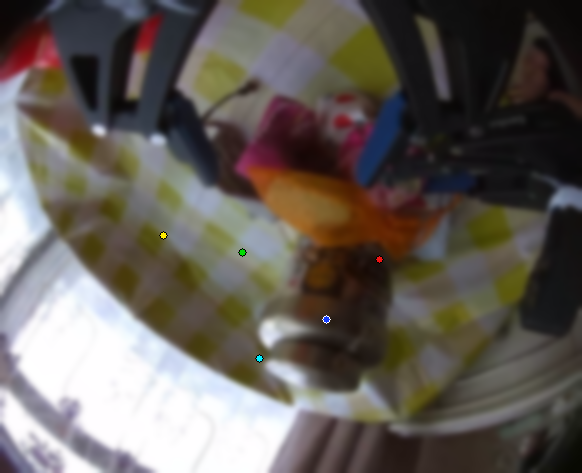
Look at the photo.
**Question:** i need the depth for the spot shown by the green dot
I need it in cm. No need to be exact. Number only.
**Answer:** 36

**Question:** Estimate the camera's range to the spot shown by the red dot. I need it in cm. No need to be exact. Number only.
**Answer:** 22

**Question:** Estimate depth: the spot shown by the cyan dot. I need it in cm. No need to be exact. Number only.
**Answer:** 44

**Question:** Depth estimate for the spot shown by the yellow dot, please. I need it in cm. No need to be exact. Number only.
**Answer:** 39

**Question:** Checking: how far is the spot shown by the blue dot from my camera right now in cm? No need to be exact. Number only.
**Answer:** 17

